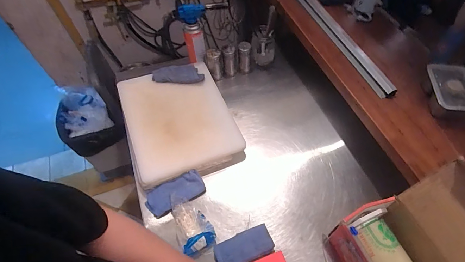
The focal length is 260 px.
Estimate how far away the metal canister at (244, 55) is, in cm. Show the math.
Edges: (244, 41), (244, 74)
Actual size ≈ 12.2 cm
Size in pixels = 74 - 41 = 33 px
Depth = focal length * actual size / size in pixels = 260 * 12.2 / 33 = 96.1 cm
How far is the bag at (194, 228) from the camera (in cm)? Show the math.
Edges: (172, 199), (194, 256)
Actual size ≈ 15.2 cm
Size in pixels = sqrt((194 - 172)^2 + (256 - 199)^2) = 61 px
Depth = focal length * actual size / size in pixels = 260 * 15.2 / 61 = 64.8 cm
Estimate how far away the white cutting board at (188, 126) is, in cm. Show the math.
Edges: (131, 160), (240, 129)
Actual size ≈ 34.8 cm
Size in pixels = sqrt((240 - 131)^2 + (160 - 129)^2) = 113 px
Depth = focal length * actual size / size in pixels = 260 * 34.8 / 113 = 80.1 cm
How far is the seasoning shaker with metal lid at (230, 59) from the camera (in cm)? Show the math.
Edges: (228, 44), (232, 77)
Actual size ≈ 11.9 cm
Size in pixels = sqrt((232 - 228)^2 + (77 - 44)^2) = 33 px
Depth = focal length * actual size / size in pixels = 260 * 11.9 / 33 = 93.8 cm
